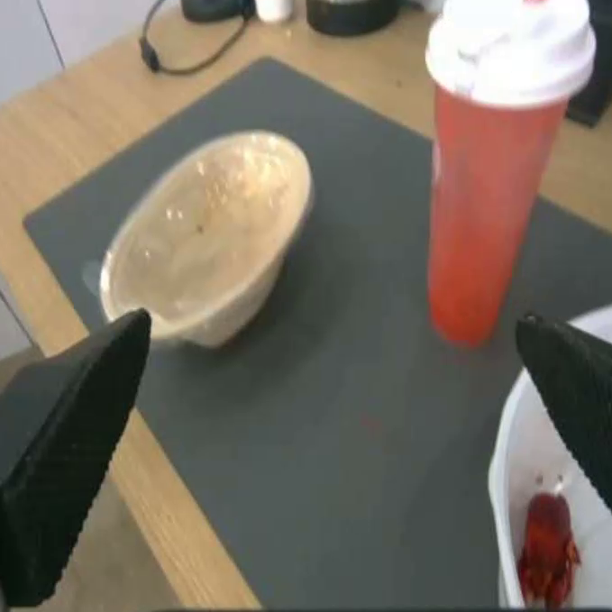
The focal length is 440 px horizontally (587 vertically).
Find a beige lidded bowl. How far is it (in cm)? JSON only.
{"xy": [210, 235], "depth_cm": 42.4}
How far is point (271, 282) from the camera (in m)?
0.386
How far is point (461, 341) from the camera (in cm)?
36.4
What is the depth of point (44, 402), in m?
0.086
